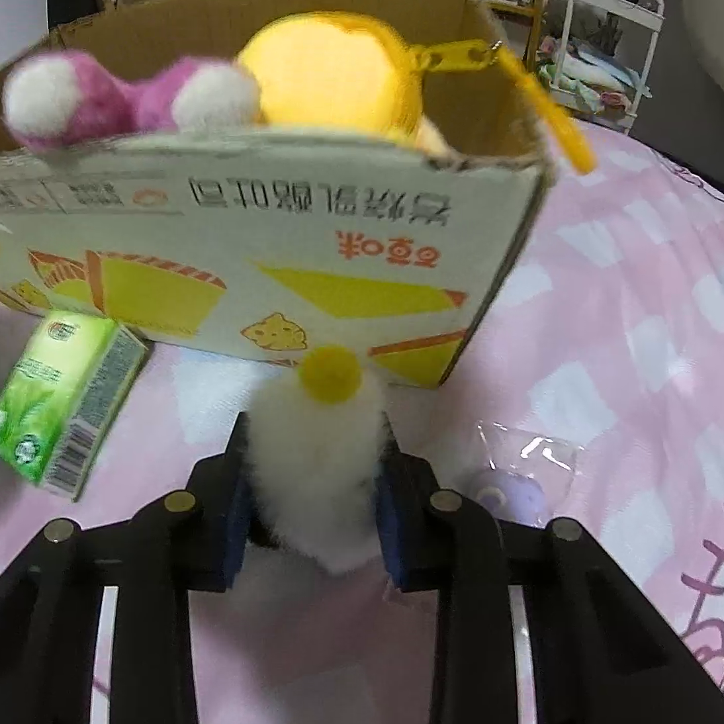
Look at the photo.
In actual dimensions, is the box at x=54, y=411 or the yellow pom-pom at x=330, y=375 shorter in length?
the yellow pom-pom

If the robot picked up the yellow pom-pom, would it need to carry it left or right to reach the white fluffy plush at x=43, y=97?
left

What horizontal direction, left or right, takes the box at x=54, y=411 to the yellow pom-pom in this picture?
right

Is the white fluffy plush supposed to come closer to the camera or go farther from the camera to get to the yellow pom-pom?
farther

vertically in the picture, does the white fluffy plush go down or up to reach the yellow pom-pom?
down

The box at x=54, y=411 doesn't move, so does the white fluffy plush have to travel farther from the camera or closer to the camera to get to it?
farther

